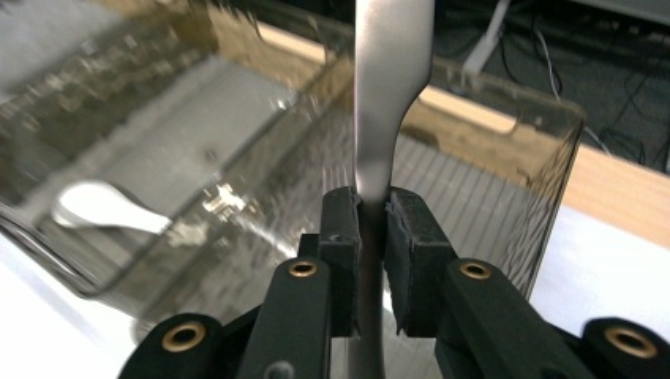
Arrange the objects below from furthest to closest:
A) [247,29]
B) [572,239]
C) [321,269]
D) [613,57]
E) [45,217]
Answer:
[613,57], [247,29], [45,217], [572,239], [321,269]

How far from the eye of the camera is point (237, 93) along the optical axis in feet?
1.18

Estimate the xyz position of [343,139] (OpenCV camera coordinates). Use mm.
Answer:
(8, -46, 321)

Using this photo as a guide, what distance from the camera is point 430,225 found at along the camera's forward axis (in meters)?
0.08

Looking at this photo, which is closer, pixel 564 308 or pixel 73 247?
pixel 564 308

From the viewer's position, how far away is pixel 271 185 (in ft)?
0.90

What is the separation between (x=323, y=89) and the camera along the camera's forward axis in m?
0.28

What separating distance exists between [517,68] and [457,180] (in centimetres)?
133.7

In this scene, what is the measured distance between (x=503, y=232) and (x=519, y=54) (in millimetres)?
1442

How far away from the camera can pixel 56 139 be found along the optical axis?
331mm

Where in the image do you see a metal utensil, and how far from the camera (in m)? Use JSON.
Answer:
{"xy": [391, 71], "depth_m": 0.085}

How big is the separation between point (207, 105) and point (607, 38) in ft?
5.87

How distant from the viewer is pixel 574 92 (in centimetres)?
129.7

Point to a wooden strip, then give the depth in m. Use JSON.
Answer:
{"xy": [624, 190], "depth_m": 0.276}

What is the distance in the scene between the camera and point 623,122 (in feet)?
3.98

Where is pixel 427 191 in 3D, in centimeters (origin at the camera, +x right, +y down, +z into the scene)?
(7.8, 0.2, 29.0)

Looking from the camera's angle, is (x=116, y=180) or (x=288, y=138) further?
(x=116, y=180)

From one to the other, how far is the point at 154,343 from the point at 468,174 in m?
0.29

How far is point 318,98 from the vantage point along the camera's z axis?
0.28m
